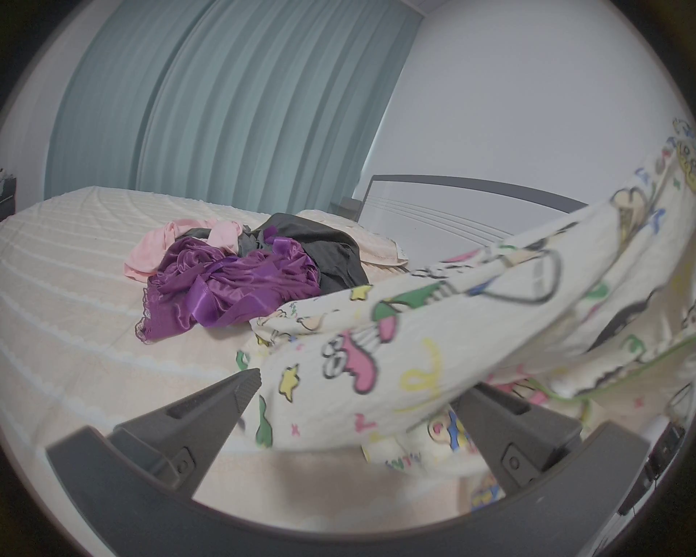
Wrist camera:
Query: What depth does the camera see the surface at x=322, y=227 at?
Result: 45.6 cm
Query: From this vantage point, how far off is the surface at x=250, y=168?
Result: 115.0 cm
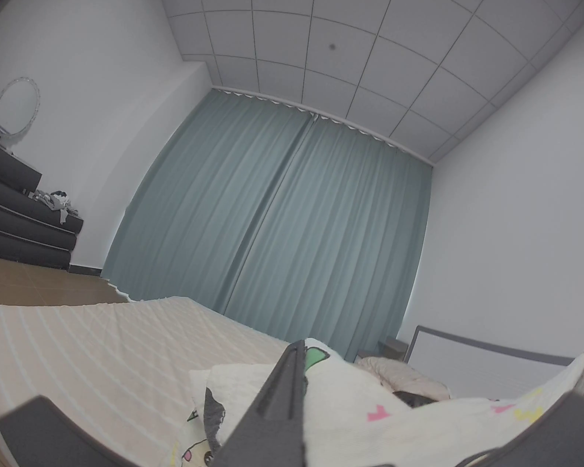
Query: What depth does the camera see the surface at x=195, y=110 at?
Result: 227.4 cm
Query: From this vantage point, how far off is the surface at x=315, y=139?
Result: 217.8 cm
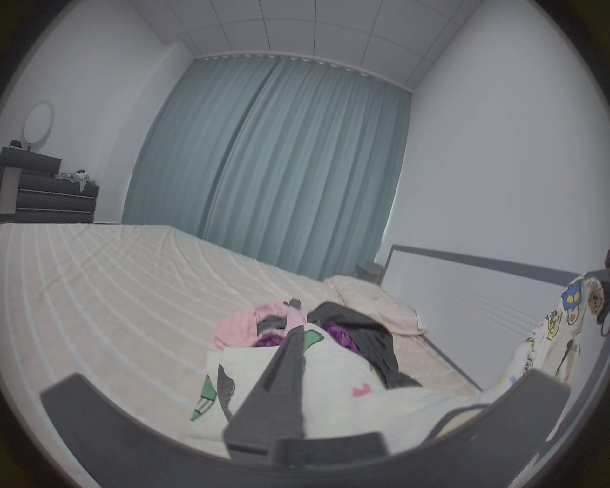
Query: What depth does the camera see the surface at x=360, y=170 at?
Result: 153.9 cm
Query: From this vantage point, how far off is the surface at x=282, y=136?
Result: 149.8 cm
